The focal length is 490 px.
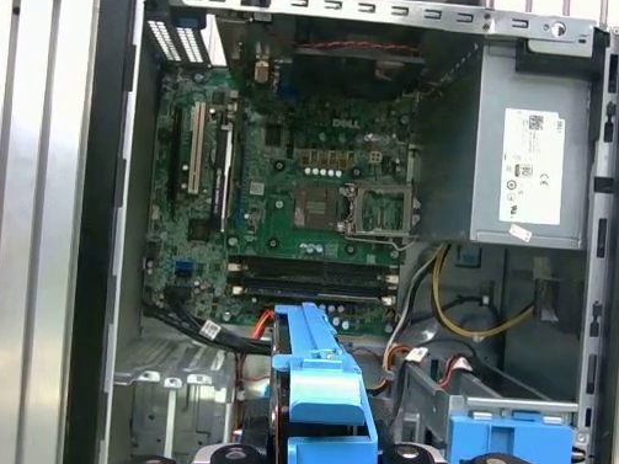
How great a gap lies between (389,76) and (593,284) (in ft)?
0.667

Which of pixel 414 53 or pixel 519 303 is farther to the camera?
pixel 519 303

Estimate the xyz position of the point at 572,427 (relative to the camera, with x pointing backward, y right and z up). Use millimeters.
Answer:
(-337, 178, -132)

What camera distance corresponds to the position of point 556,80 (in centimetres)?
34.8

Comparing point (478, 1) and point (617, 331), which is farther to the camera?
point (478, 1)

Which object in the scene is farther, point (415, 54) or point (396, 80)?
point (396, 80)

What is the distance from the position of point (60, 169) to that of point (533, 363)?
469 millimetres

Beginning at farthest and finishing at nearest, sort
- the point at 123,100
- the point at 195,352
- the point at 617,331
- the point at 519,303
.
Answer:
1. the point at 519,303
2. the point at 195,352
3. the point at 617,331
4. the point at 123,100

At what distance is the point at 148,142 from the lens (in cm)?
43.2

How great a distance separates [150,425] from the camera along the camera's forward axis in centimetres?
46.5

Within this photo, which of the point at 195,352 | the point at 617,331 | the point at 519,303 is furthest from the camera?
the point at 519,303

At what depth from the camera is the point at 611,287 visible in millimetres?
337

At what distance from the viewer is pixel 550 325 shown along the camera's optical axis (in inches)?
13.89

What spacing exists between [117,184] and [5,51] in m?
0.285

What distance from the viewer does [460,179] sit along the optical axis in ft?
1.202

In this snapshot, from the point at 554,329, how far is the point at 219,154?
28.4 centimetres

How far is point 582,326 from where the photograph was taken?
1.114 ft

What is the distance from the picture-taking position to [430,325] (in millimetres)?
485

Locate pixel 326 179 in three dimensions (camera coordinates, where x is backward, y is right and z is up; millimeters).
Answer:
(-473, 16, 51)

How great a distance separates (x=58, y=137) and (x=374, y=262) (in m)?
0.337

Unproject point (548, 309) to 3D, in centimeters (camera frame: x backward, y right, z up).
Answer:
(-34.9, 16.6, -5.4)

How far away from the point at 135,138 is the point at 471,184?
25.7cm

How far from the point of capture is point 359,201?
47.0 cm
